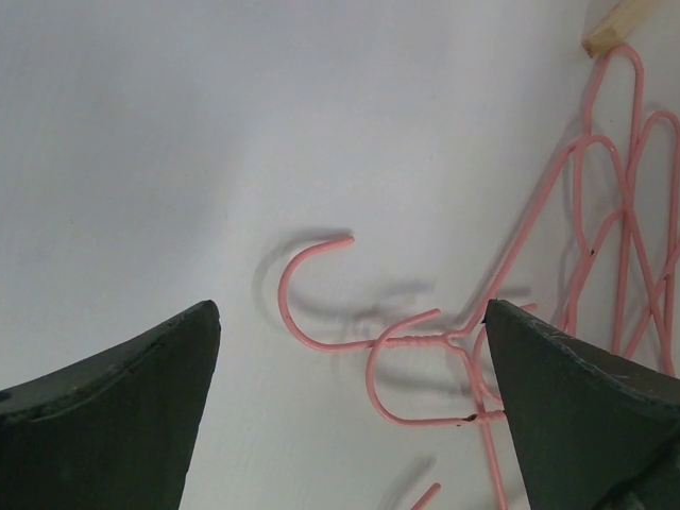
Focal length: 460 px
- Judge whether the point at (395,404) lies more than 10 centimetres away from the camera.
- Yes.
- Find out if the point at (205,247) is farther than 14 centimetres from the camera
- Yes.
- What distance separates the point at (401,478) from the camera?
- Relative to the camera, the point at (401,478) sits at a depth of 24.0 centimetres.
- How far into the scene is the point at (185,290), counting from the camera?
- From the lens, the point at (185,290) is about 21.0 centimetres away.
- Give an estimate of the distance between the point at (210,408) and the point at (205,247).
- The distance from the point at (210,408) to the point at (205,247) is 7.5 centimetres.
